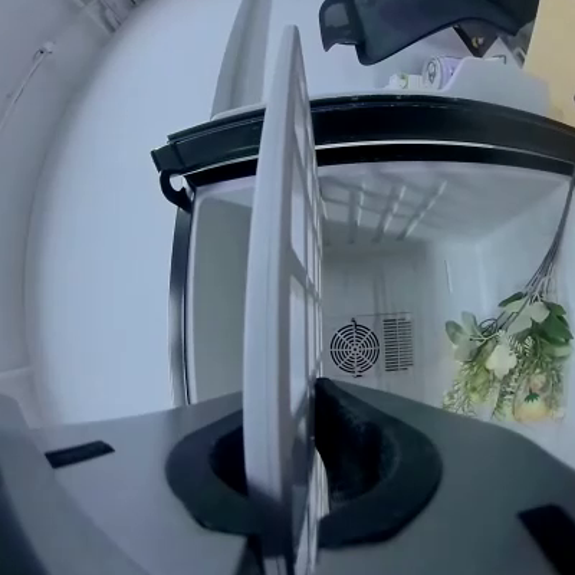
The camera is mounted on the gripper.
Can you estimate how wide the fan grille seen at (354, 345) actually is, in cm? 8 cm.
